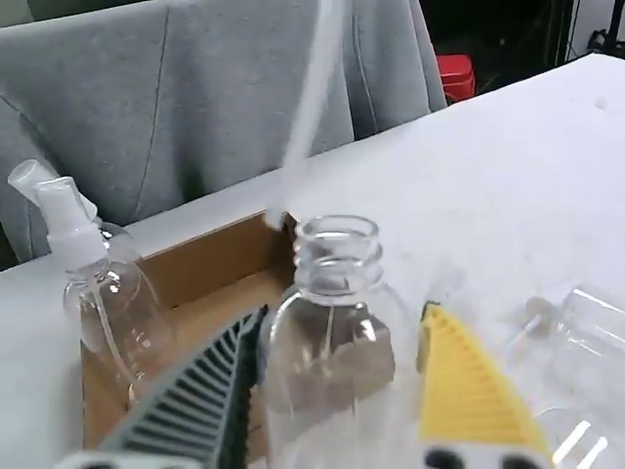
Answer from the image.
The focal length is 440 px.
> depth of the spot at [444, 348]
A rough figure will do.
4 inches
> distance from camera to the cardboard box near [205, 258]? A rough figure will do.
13 inches
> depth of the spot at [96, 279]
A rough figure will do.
9 inches
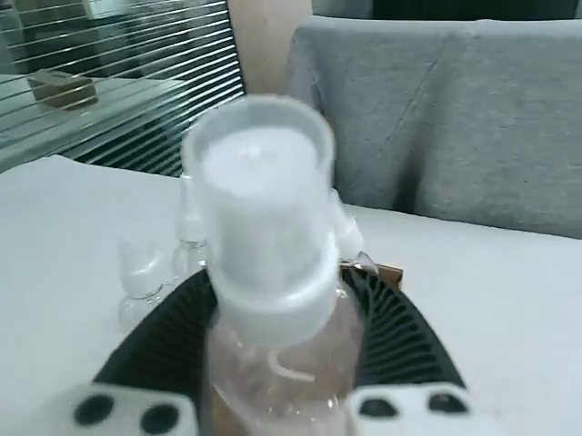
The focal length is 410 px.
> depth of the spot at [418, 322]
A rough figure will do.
4 inches
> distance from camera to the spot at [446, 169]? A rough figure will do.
16 inches
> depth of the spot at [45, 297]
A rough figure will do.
16 inches
